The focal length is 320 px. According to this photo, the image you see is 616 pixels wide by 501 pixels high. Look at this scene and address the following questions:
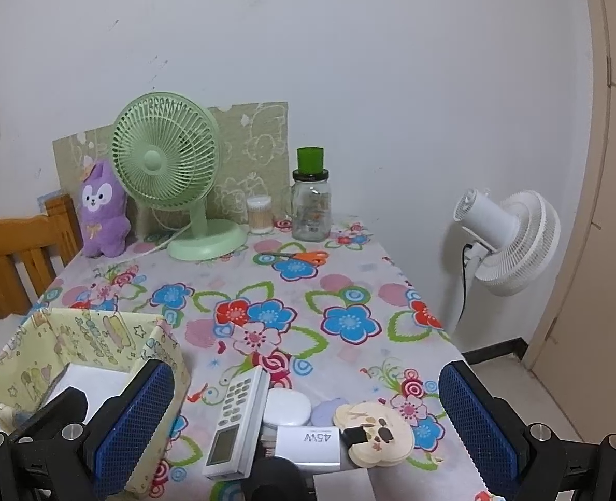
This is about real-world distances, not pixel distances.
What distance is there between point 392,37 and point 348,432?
0.782 m

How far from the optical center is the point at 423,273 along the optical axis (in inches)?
36.54

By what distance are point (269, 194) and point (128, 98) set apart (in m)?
0.421

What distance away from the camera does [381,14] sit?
1.924 ft

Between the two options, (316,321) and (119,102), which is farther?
(119,102)

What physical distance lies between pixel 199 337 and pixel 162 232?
1.412 feet

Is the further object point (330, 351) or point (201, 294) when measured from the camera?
point (201, 294)

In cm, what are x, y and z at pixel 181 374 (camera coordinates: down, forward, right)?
(13.3, 30.8, -13.8)

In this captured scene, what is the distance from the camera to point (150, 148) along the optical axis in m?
0.456

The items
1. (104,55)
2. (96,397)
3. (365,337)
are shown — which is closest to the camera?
(96,397)

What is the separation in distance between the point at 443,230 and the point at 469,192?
7.11 inches

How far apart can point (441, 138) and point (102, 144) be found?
846mm

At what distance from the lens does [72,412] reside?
0.333 ft

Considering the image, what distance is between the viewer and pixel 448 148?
2.505ft

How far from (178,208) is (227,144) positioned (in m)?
0.221

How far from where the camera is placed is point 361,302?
47.1 centimetres

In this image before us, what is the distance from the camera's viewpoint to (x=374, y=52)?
0.631 m

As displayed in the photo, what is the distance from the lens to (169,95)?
1.424 ft

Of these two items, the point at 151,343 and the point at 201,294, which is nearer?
the point at 151,343

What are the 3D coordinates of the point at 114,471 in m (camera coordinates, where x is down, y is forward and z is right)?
(0.057, 0.057, -0.051)

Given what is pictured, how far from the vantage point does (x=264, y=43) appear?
0.593 metres

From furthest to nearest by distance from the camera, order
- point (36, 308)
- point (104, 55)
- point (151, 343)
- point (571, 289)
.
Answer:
1. point (571, 289)
2. point (104, 55)
3. point (36, 308)
4. point (151, 343)

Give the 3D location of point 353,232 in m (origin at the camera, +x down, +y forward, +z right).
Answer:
(-0.040, 0.704, 0.101)
